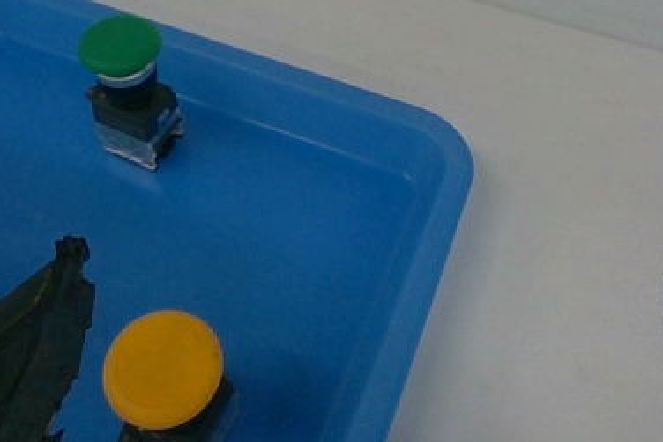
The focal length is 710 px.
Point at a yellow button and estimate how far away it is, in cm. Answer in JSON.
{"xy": [164, 367], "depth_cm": 22.5}
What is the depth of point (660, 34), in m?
0.468
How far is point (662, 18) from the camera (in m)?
0.463
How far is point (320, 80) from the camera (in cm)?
37.6
